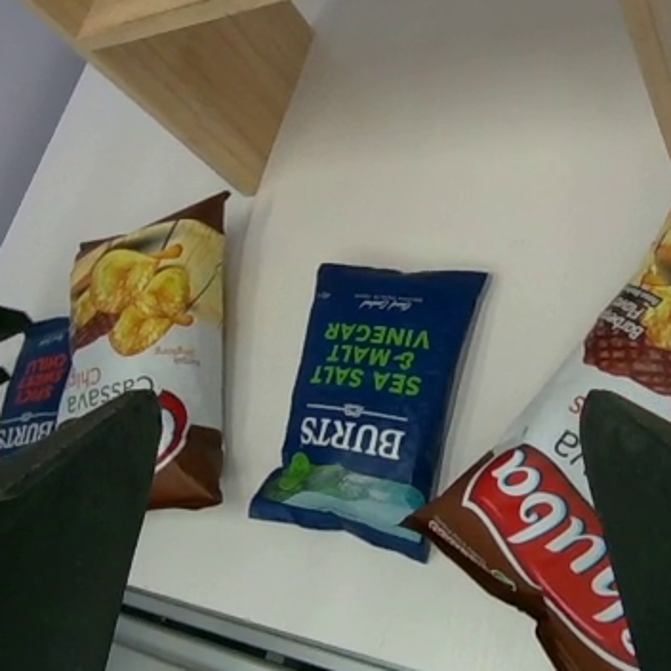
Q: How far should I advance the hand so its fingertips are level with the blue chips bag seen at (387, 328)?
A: approx. 9.4 inches
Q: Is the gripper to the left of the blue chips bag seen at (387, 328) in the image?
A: yes
